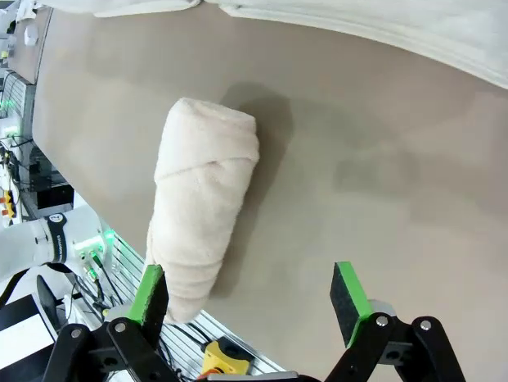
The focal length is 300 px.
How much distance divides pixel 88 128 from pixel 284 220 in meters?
0.372

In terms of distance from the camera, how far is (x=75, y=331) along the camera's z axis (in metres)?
0.082

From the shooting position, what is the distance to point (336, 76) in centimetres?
21.5

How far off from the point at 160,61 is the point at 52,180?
188.6 centimetres

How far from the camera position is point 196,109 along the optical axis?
215 millimetres

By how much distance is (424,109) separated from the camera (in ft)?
0.598

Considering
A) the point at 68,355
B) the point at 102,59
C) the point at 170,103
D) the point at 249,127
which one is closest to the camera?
the point at 68,355

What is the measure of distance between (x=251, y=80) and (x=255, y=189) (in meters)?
0.099

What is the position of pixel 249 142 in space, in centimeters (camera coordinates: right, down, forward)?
(-0.4, -3.8, 22.8)

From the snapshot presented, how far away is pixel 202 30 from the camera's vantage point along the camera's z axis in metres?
0.282

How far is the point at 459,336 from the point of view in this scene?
177 mm

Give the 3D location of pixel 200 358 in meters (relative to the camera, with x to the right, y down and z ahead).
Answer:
(-0.116, 0.358, 0.561)

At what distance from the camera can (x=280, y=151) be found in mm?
250

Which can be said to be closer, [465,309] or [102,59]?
[465,309]

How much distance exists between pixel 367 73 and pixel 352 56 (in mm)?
19

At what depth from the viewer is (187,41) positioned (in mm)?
295

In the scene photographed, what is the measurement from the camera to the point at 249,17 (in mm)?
244

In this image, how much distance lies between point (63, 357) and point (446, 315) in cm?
24.4

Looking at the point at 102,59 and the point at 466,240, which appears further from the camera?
the point at 102,59

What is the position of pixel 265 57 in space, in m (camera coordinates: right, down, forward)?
(0.010, -0.118, 0.247)

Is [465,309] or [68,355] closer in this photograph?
[68,355]

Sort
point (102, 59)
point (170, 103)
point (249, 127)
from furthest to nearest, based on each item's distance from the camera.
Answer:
point (102, 59)
point (170, 103)
point (249, 127)

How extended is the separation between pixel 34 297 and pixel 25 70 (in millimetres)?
1336
